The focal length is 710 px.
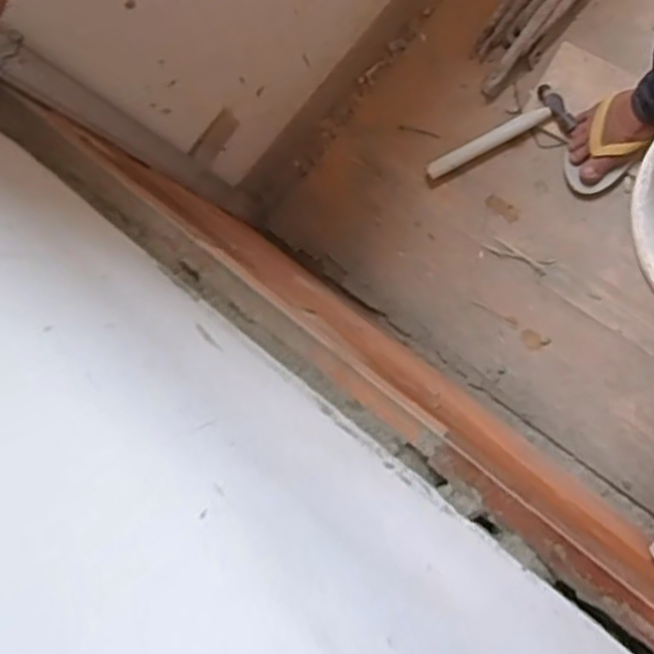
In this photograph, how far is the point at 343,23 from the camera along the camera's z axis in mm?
1008

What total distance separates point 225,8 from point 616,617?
27.70 inches

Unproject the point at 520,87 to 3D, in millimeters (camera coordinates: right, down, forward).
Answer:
(323, -398, 1113)

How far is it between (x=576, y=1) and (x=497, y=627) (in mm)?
1051

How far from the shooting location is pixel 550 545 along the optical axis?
1.616ft

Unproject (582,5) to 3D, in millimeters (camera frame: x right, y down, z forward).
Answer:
(429, -542, 1082)

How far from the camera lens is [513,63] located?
3.567 feet

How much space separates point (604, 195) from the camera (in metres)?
1.070

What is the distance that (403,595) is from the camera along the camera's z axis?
12.11 inches

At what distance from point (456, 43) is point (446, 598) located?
40.52 inches

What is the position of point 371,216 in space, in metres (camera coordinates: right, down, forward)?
(0.074, -0.180, 1.145)

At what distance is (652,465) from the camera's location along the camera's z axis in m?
1.045

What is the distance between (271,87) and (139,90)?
0.254m

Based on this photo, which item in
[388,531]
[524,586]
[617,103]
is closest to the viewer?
[388,531]

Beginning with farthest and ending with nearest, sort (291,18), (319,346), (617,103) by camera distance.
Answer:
(617,103)
(291,18)
(319,346)

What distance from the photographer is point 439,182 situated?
114.0 cm

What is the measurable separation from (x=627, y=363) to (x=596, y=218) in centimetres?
23.0

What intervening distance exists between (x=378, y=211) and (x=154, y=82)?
44.8 centimetres

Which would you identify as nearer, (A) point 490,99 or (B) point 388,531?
(B) point 388,531

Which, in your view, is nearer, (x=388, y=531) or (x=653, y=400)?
(x=388, y=531)

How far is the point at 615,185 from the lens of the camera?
1.063m

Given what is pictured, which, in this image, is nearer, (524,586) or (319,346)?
(524,586)

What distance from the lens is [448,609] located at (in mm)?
327
